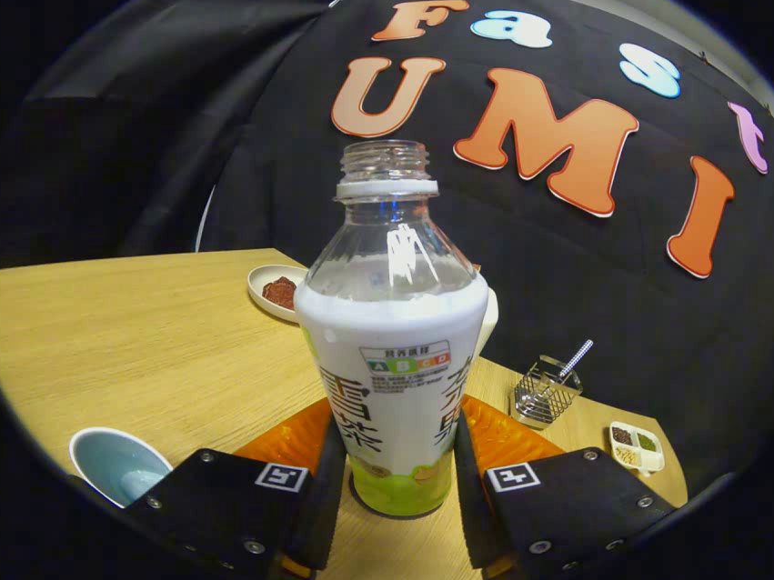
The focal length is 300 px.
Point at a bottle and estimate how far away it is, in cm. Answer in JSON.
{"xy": [391, 292], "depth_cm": 7.3}
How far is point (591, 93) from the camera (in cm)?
40.7
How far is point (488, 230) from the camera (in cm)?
53.1
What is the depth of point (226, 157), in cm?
79.6
